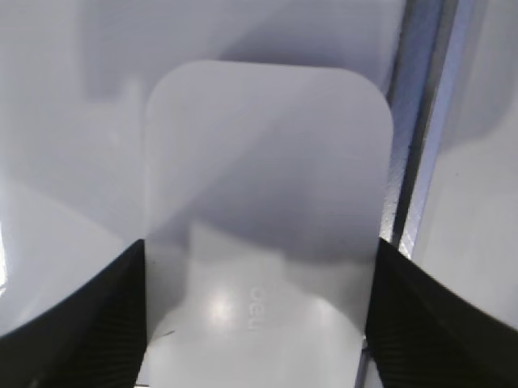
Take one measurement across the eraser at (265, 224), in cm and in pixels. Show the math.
True size ≈ 5.9 cm
Edges: (150, 224), (379, 225)
Size in pixels = √((379 - 150)² + (225 - 224)²) = 229 px
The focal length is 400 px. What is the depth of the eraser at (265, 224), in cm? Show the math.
Depth = focal length × true size / size in pixels = 400 × 5.9 / 229 = 10.3 cm
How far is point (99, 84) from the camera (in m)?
0.127
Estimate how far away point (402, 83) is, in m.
0.123
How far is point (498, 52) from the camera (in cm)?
13.0
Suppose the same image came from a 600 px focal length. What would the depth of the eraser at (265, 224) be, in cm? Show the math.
Depth = focal length × true size / size in pixels = 600 × 5.9 / 229 = 15.5 cm
